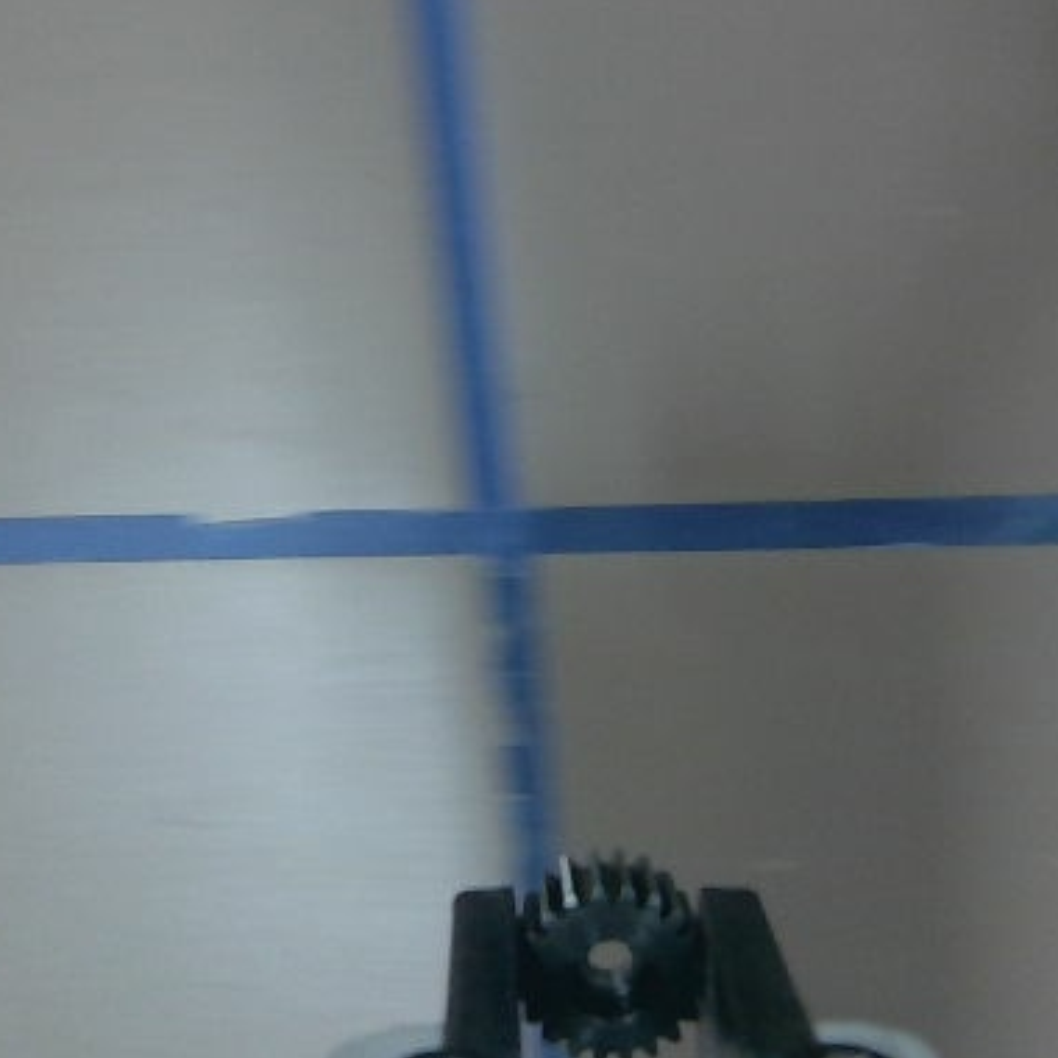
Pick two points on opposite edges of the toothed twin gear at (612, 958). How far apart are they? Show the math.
Real size ~ 2.2 cm
Opposite edges: (612, 858), (612, 1053)
Apparent size = 1053 - 858 = 195 px
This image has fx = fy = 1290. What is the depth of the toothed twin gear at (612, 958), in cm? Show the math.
Distance = focal length * real size / apparent size = 1290 * 2.2 / 195 = 14.6 cm
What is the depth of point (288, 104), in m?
0.268
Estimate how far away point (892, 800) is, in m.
0.282
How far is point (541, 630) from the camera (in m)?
0.284
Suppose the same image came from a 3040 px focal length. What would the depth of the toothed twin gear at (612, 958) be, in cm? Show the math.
Distance = focal length * real size / apparent size = 3040 * 2.2 / 195 = 34.3 cm
